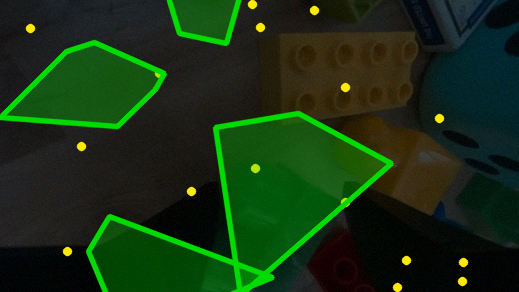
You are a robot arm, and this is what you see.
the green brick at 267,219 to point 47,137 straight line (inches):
3.1
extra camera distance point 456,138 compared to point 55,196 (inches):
1.6
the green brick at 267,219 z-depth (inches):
3.7
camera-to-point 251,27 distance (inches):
4.0
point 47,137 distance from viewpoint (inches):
3.4
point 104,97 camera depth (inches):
3.5
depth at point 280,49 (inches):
3.5
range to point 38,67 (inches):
3.1
